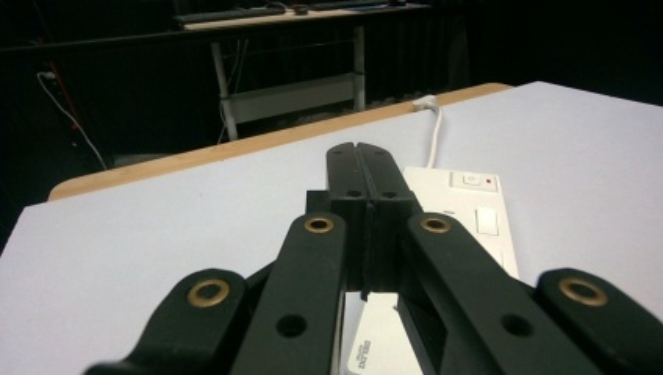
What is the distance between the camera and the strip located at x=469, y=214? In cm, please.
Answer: 26.0
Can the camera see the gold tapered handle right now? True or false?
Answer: false
